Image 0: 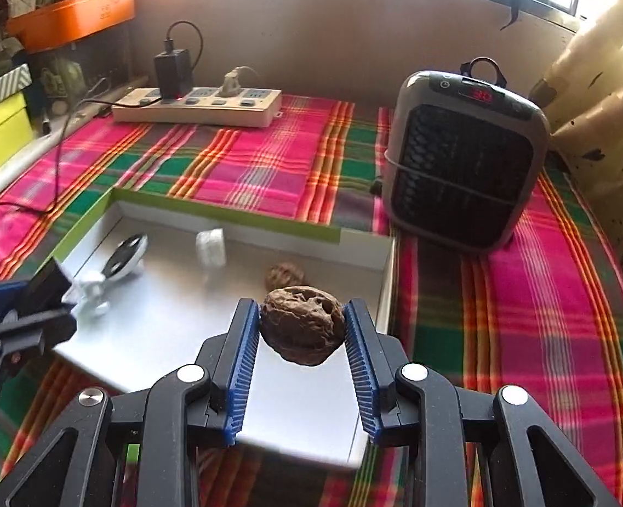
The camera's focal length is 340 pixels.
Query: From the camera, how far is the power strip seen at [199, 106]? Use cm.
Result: 38.7 cm
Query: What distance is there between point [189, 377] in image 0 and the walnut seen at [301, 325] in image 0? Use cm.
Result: 4.2 cm
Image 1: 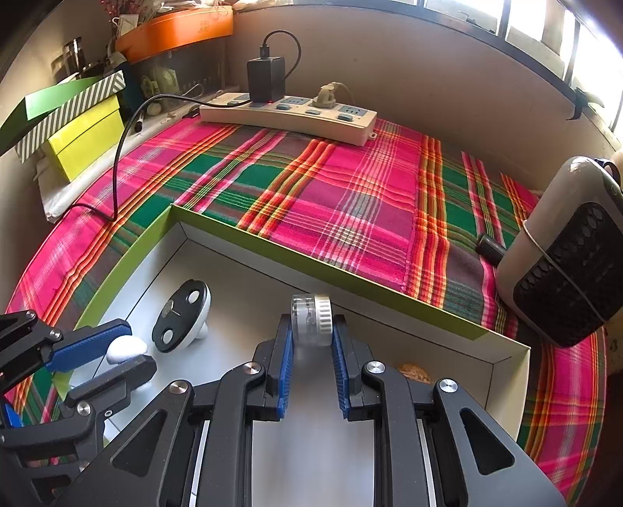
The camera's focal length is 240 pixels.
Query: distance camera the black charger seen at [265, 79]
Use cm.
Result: 23.9 cm
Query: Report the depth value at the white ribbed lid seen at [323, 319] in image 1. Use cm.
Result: 10.5 cm
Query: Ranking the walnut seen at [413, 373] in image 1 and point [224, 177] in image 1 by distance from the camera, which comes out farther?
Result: Point [224, 177] in image 1
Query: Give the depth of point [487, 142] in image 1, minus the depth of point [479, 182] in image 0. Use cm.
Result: 7.0 cm
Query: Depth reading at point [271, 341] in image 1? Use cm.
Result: 9.8 cm
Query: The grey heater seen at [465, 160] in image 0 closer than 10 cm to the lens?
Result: No
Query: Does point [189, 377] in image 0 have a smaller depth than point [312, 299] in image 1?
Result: Yes
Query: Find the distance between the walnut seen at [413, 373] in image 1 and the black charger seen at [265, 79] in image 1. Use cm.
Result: 33.9 cm
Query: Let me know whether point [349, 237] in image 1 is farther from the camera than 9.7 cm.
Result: Yes
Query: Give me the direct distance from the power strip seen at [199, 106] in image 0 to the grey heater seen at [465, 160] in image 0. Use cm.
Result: 33.3 cm
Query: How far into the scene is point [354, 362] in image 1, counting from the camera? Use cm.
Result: 8.1 cm
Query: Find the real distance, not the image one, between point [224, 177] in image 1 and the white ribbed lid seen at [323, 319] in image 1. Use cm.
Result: 17.0 cm
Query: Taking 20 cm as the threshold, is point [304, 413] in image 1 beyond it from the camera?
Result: No
